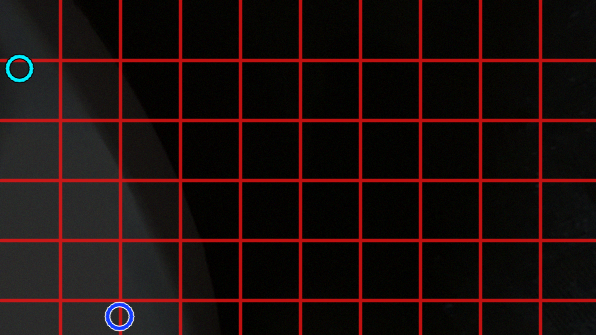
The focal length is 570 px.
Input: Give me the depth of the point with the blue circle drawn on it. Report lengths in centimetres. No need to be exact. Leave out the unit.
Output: 10
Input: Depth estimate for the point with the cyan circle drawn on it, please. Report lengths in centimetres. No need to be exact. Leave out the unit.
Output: 8
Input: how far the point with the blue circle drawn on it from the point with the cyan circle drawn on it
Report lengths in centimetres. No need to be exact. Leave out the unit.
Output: 5
